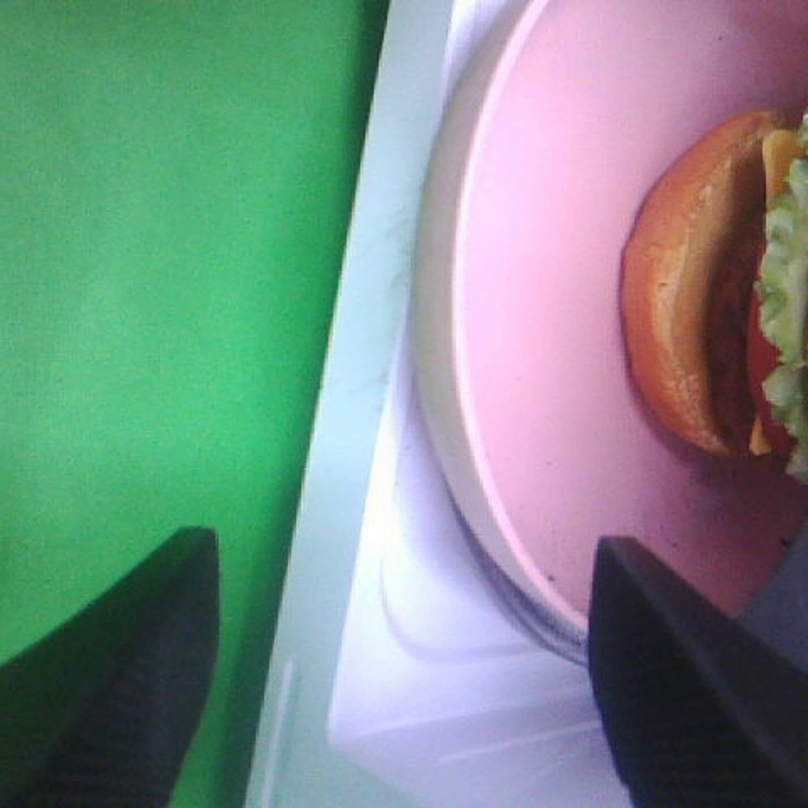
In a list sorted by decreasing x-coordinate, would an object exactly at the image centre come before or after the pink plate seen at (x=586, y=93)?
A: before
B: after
B
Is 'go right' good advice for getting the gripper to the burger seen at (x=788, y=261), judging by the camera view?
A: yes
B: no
A
